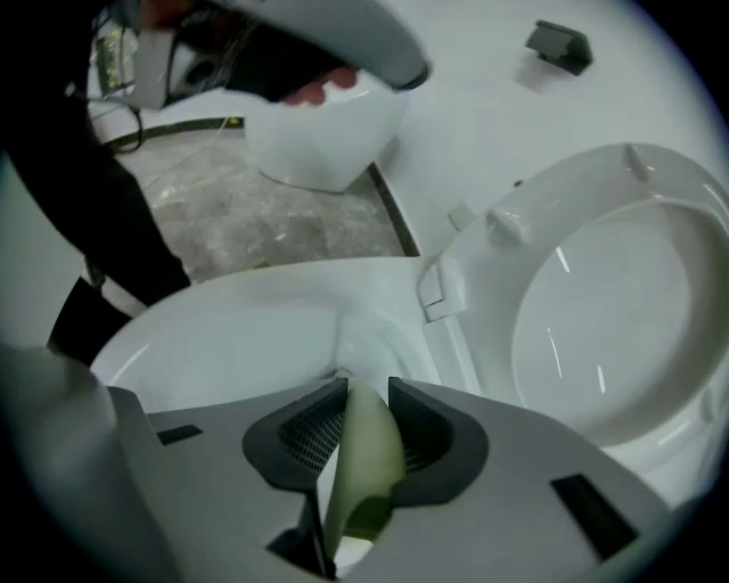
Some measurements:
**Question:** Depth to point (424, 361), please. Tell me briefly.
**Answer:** Point (424, 361) has a depth from the camera of 0.204 m.

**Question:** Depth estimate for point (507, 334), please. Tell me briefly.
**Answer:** The camera sees point (507, 334) at a depth of 0.139 m.

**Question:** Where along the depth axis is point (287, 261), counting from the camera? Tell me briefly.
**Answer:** Point (287, 261) lies at roughly 0.588 m from the camera.

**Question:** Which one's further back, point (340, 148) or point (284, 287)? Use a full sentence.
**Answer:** Of the two, point (340, 148) and point (284, 287), the farther is point (340, 148).

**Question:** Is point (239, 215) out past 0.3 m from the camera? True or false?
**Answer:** True

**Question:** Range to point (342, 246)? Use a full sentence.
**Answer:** The distance between the camera and point (342, 246) comes out to 0.710 m.

